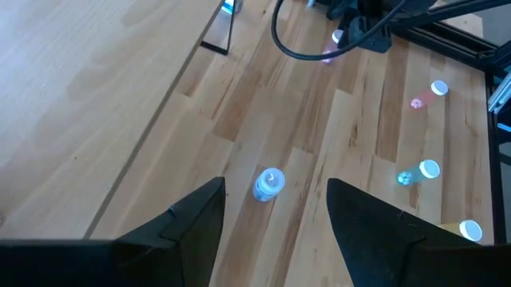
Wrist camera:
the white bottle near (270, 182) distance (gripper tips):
21 cm
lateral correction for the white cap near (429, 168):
Right
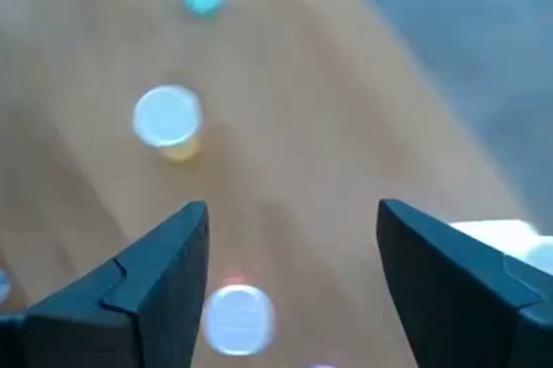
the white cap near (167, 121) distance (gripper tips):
10 cm
